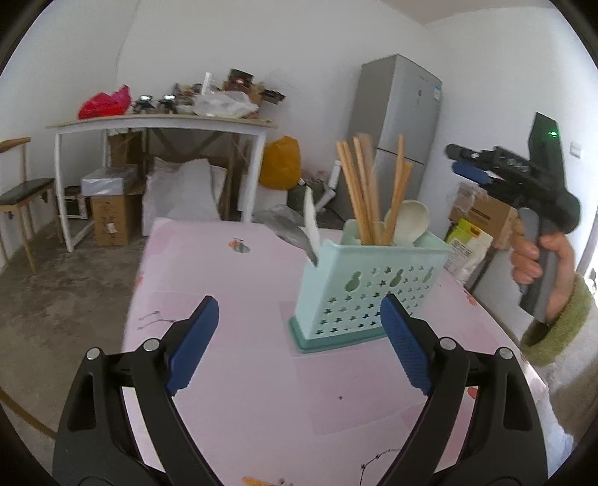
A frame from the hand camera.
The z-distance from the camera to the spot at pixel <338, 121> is two hundred eight centimetres.
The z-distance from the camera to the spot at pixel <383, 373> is twenty-three centimetres.
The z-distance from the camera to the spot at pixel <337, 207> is two hundred twenty-six centimetres.
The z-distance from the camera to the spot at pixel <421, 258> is twenty-three centimetres.
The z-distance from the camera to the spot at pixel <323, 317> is twenty-three centimetres.
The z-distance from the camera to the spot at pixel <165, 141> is one hundred fifty centimetres.
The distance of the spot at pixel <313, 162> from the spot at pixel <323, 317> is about two hundred fourteen centimetres.
